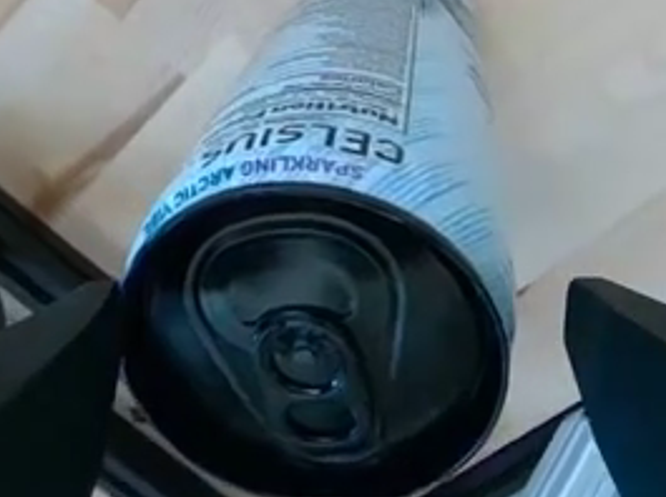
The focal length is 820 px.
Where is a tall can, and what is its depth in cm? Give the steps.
Pixel: (325, 299)
Endpoints: (142, 230), (496, 219)
Apparent size = √((496 − 142)² + (230 − 219)²) = 354 px
True size ≈ 4.7 cm
Distance = focal length × true size / apparent size = 820 × 4.7 / 354 = 10.9 cm
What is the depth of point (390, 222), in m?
0.103
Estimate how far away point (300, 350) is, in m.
0.108
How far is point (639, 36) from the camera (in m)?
0.234
